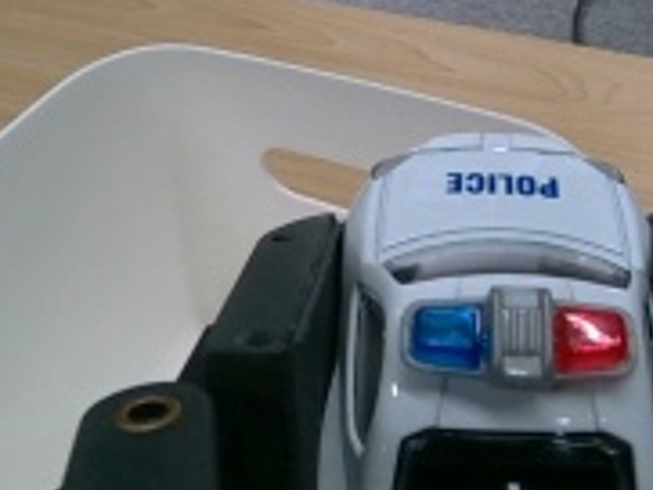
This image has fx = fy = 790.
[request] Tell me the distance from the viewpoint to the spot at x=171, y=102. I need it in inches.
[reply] 11.1
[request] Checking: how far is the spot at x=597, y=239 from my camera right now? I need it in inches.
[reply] 3.0
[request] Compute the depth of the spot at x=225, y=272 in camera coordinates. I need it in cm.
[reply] 33.9
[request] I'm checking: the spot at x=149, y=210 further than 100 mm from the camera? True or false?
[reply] true
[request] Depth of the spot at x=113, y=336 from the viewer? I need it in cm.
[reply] 31.6
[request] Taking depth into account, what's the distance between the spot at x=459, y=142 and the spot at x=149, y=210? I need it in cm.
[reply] 23.3
